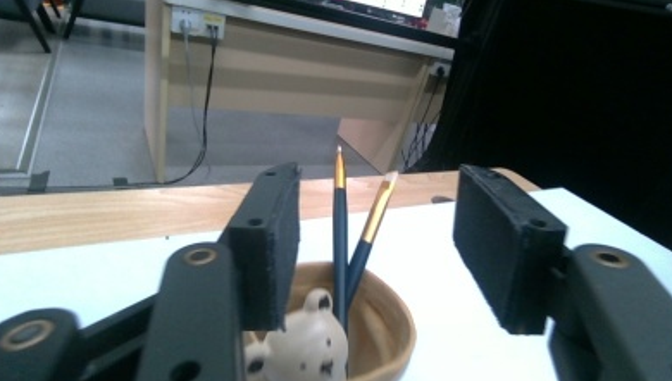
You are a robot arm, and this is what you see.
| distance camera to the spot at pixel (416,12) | 1968 millimetres |
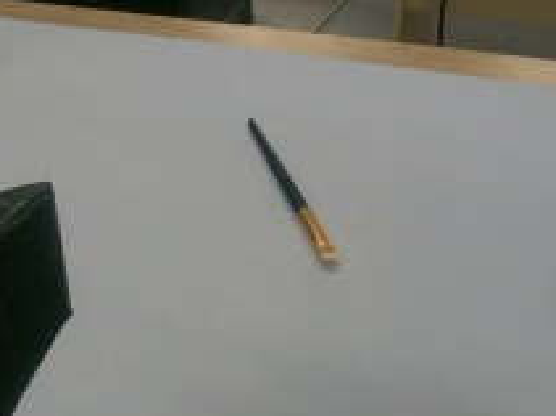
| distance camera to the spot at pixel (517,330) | 237 millimetres |
